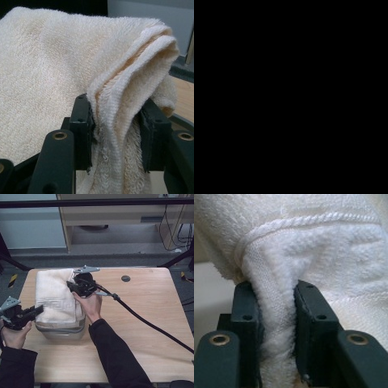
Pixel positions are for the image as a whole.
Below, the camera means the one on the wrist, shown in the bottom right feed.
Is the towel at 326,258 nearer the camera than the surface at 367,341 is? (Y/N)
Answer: N
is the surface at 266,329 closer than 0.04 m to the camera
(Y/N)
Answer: N
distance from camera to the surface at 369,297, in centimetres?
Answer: I'd estimate 13.4 cm.
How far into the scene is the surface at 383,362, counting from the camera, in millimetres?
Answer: Somewhere near 65 mm.
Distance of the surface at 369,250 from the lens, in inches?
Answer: That's 5.3 in.
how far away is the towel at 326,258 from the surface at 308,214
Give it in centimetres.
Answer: That's roughly 2.2 cm.
